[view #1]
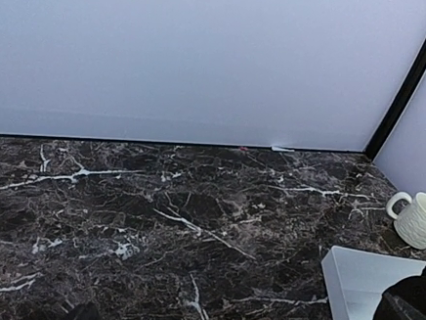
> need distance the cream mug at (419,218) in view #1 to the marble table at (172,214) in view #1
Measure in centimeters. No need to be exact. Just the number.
49
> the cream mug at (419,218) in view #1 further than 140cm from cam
no
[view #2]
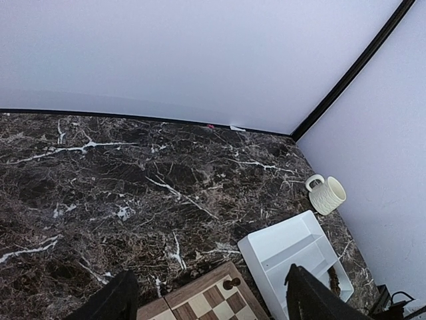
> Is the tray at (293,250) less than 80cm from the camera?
yes
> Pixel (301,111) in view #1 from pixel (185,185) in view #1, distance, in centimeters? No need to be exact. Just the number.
36
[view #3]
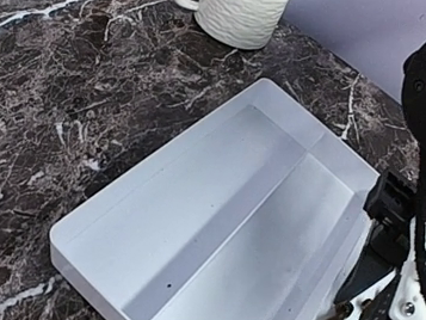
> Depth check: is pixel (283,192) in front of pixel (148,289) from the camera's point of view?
no
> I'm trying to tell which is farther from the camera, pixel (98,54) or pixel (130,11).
pixel (130,11)
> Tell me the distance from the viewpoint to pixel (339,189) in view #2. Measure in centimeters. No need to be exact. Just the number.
65
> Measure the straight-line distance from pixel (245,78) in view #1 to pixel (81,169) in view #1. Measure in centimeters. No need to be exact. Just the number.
36
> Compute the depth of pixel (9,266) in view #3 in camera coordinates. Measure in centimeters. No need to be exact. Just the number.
24
